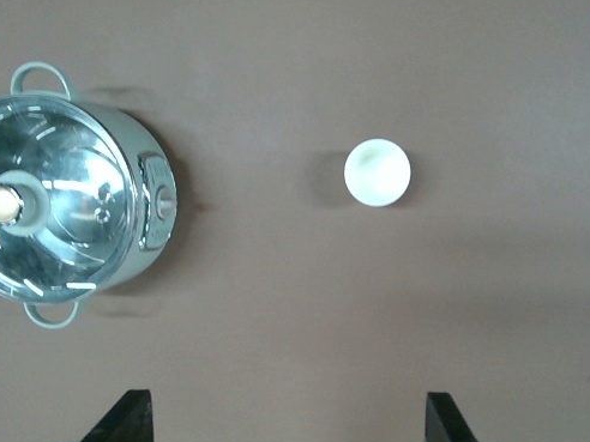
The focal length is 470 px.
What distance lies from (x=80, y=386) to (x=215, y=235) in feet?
1.050

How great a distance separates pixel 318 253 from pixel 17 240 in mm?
385

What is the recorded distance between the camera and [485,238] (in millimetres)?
616

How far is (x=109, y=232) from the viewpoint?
2.018 ft

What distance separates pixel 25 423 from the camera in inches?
28.66

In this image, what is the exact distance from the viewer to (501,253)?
2.018ft

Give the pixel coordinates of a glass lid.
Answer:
(49,194)

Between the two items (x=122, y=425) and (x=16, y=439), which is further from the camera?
(x=16, y=439)

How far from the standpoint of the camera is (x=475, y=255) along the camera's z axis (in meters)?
0.620

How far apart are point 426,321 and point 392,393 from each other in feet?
0.385

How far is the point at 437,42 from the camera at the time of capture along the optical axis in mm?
601

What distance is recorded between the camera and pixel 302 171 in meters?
0.638

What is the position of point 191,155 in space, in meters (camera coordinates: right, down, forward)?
(-0.143, -0.091, 0.655)

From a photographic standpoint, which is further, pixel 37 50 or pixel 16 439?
pixel 16 439

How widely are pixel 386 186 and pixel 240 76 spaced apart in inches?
10.01

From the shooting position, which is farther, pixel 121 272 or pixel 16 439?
pixel 16 439

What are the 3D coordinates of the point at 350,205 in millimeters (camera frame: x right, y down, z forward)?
(77, -21, 635)

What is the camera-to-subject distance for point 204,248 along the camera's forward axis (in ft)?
2.184
